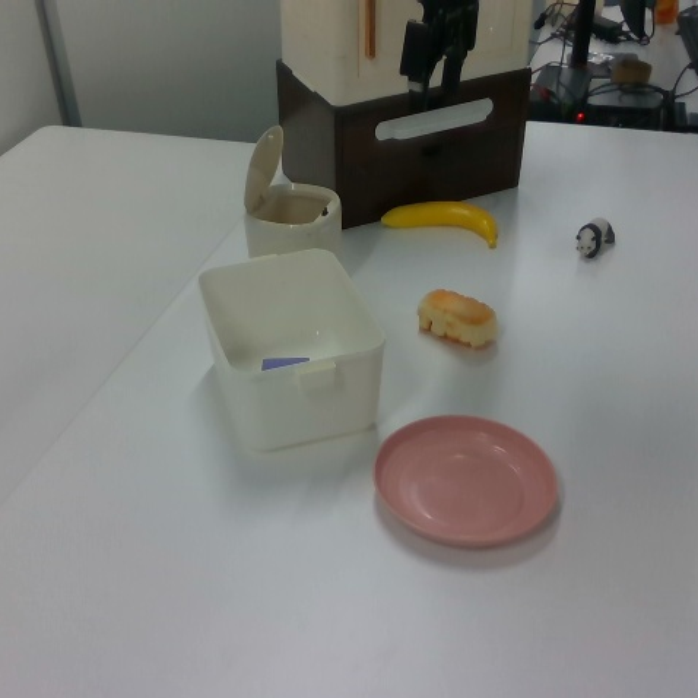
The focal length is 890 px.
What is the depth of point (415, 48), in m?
0.995
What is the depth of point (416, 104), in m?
1.043
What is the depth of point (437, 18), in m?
1.000
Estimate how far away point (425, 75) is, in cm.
102.0
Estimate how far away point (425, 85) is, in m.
1.032
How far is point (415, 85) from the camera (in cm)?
103.2
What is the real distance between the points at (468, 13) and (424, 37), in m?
0.126
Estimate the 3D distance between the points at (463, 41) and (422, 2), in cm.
8.8
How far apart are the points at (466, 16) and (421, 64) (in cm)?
12.7
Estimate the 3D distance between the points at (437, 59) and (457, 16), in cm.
6.5
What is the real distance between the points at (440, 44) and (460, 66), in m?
0.087
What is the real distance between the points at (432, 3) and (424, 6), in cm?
1.2
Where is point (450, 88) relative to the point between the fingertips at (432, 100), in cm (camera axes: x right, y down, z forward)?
2.7, -2.2, 2.7
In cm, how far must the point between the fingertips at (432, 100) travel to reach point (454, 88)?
4.5
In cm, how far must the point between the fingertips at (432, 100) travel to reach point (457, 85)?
4.6
